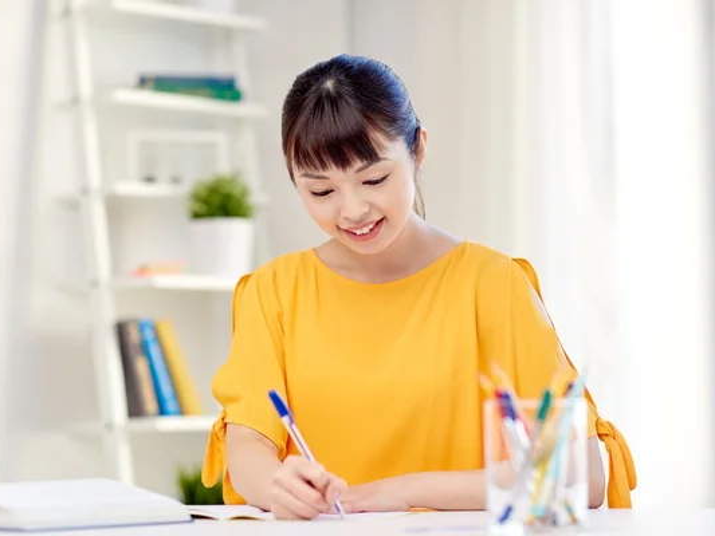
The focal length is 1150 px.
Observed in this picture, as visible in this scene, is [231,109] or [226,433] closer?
[226,433]

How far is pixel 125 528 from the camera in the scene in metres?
1.10

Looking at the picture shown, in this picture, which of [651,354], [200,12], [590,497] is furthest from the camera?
[200,12]

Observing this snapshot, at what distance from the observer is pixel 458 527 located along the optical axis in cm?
107

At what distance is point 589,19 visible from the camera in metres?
2.68

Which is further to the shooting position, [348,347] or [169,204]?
[169,204]

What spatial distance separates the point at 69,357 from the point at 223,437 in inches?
62.4

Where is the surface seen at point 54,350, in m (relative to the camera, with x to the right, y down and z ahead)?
(-0.80, 0.22, 3.02)

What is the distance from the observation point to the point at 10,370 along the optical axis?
9.69ft

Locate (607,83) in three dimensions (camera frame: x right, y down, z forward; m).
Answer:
(0.57, -0.42, 2.62)

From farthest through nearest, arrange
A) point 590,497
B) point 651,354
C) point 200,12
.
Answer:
point 200,12, point 651,354, point 590,497

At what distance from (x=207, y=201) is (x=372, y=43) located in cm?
78

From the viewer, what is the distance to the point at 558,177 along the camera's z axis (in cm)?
273

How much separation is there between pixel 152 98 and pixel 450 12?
84 centimetres

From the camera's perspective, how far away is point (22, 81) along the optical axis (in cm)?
303

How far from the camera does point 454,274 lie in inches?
66.0

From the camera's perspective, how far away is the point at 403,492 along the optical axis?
55.2 inches

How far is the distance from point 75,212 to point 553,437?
2.39m

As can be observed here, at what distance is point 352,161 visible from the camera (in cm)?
147

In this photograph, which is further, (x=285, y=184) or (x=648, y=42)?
(x=285, y=184)

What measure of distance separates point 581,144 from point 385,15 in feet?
3.22

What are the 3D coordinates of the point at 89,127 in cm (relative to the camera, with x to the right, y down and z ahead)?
(-70, -36, 298)

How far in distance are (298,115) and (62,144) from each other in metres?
1.72
